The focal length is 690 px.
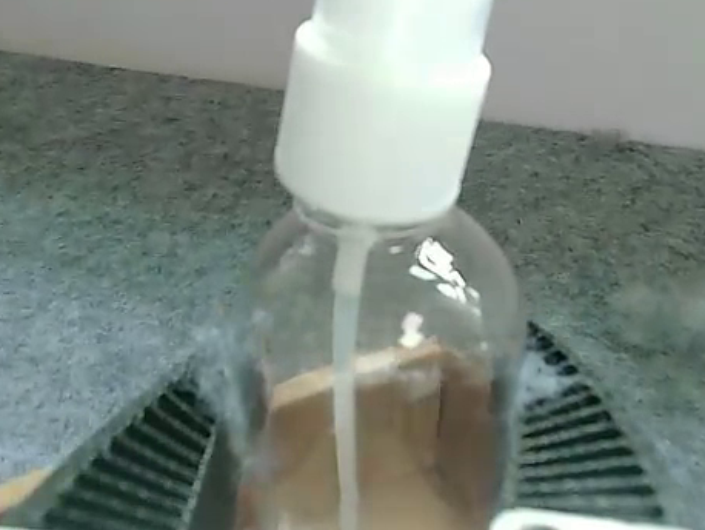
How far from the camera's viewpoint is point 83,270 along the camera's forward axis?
0.223m

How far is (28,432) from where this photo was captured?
176 mm

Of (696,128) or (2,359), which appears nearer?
(2,359)

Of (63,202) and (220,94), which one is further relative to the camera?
(220,94)

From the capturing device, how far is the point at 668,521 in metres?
0.083

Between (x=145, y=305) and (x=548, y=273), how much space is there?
128 millimetres

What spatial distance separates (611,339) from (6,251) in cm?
19.4

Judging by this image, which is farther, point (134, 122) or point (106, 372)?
point (134, 122)

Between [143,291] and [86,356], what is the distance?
1.12 inches

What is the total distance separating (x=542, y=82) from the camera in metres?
0.309

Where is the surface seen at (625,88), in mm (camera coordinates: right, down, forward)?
(116, -75, 303)

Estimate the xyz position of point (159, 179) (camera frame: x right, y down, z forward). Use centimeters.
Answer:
(-7.5, -3.3, 26.3)

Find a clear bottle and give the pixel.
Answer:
(368, 330)

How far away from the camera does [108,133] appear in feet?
0.942

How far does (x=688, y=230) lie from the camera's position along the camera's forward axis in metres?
0.250

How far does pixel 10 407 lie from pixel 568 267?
0.173m

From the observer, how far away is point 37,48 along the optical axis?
36.3 centimetres

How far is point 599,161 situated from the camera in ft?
0.929
